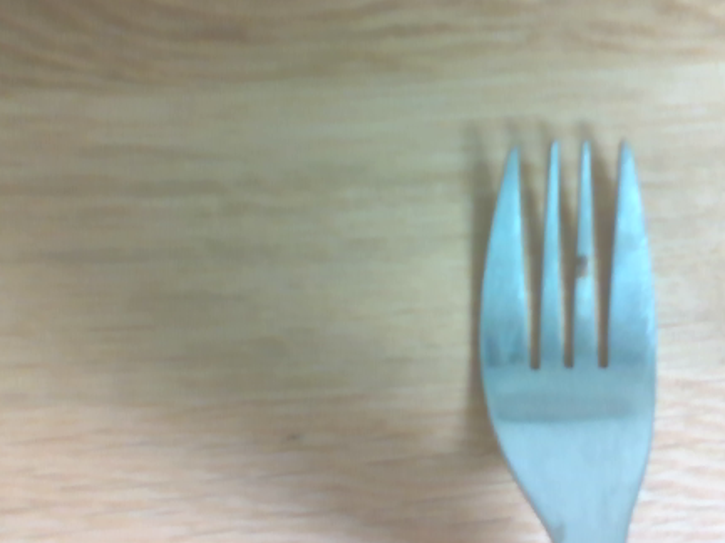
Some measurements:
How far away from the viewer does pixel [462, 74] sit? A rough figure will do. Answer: 16 centimeters
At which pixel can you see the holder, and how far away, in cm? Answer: not in view
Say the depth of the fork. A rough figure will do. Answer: 16 centimeters
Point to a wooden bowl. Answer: not in this picture
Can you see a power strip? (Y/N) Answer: N
